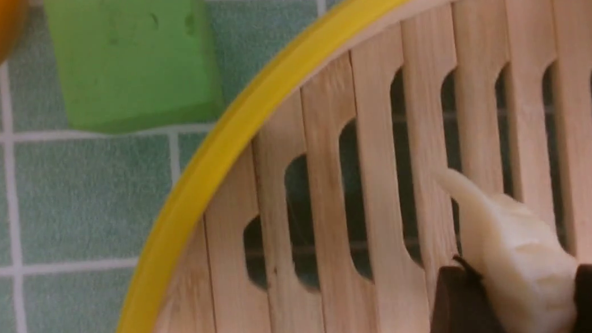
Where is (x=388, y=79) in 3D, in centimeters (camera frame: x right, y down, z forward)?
(2.5, -2.4, 13.8)

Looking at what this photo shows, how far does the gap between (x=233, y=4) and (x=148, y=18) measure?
0.036 meters

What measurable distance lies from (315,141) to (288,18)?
0.154 feet

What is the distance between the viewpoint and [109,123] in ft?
0.439

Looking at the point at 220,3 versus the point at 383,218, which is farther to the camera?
the point at 220,3

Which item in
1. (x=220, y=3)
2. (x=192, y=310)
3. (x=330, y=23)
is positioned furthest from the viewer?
(x=220, y=3)

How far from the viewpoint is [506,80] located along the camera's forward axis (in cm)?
14.6

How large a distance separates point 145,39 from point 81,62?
0.053 feet

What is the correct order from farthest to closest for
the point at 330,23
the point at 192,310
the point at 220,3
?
the point at 220,3, the point at 192,310, the point at 330,23

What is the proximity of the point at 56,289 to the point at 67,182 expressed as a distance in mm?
32

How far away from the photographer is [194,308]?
130mm

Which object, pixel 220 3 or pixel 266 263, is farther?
pixel 220 3

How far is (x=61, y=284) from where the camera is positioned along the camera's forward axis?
0.153 meters

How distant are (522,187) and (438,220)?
0.091 feet

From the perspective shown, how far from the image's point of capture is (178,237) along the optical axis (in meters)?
0.097

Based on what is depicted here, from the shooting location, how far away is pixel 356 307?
13.3cm

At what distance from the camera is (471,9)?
0.465ft

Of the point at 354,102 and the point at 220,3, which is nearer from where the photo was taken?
the point at 354,102

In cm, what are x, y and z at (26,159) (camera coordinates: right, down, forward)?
(-7.7, -0.2, 15.3)

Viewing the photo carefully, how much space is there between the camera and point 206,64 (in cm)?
13.4

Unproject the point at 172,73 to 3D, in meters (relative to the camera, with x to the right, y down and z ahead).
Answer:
(-0.031, -0.023, 0.131)

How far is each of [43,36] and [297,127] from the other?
0.262ft

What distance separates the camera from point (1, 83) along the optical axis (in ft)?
0.499
